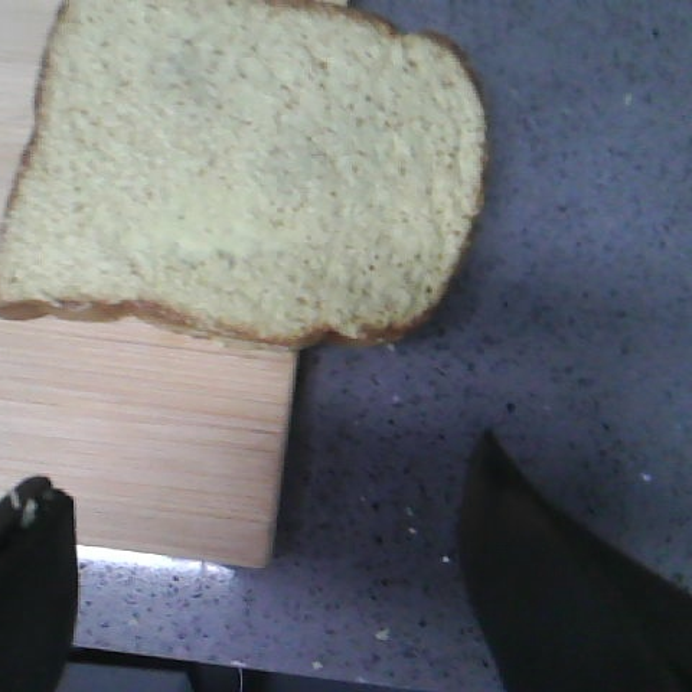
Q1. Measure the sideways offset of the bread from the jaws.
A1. That's 0.004 meters to the left.

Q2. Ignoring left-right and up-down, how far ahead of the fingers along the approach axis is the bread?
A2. 0.125 meters more.

